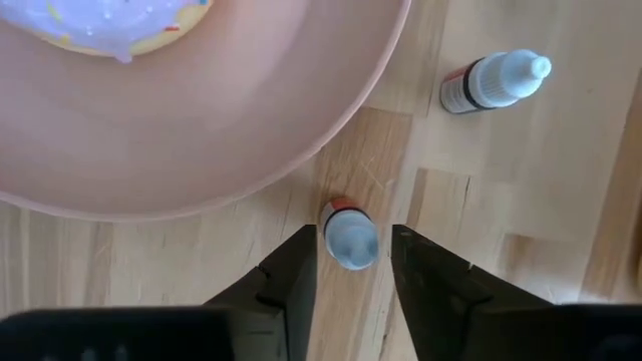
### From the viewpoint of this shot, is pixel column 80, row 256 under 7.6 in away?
yes

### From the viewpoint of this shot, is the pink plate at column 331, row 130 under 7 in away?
yes

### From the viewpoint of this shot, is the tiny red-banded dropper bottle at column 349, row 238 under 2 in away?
no

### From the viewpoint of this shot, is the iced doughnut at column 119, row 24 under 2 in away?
no

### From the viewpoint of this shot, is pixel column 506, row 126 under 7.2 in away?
yes

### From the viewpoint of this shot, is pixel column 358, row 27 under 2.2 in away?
no

